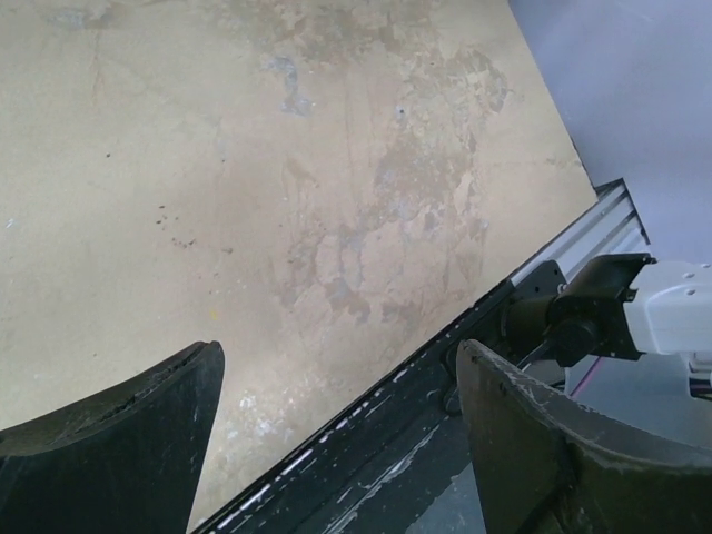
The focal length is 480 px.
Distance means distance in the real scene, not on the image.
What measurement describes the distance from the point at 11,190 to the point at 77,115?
6.8 cm

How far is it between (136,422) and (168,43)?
0.365m

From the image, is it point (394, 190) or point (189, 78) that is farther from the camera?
point (394, 190)

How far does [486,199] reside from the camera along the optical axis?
20.56 inches

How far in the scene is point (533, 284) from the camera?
0.523 metres

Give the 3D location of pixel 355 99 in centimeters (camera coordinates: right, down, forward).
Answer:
(0.0, -15.9, 45.5)

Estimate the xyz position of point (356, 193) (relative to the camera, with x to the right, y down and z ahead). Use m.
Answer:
(0.001, -0.068, 0.440)

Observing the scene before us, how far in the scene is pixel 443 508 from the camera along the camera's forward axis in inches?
16.68

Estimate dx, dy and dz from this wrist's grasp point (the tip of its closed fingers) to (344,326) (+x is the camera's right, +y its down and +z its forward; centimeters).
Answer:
(-0.5, 2.6, 26.4)

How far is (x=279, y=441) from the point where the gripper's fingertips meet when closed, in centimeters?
25.2

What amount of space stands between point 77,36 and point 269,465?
343mm

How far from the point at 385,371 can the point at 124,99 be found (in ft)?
0.986

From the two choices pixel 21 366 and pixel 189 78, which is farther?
pixel 189 78

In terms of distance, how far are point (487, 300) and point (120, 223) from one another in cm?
34.9

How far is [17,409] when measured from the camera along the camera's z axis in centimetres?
29.2

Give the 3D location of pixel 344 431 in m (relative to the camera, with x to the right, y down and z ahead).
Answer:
(-0.010, 0.135, 0.394)

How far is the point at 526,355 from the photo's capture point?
0.465 m

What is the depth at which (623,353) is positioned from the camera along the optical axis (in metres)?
0.374

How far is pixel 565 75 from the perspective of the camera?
630 millimetres

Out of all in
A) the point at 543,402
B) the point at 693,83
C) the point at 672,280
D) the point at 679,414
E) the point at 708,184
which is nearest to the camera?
the point at 543,402

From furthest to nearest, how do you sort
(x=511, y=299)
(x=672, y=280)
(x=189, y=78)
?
1. (x=511, y=299)
2. (x=189, y=78)
3. (x=672, y=280)

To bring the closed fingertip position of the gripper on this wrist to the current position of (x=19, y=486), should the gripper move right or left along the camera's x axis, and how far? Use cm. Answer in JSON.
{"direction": "left", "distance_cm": 3.7}

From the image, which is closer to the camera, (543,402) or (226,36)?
(543,402)

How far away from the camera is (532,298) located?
0.474 m

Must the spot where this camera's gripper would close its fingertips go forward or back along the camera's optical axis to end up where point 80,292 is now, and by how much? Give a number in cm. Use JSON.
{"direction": "forward", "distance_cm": 17.1}

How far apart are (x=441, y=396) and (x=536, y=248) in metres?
0.221

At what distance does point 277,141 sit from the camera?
40.8cm
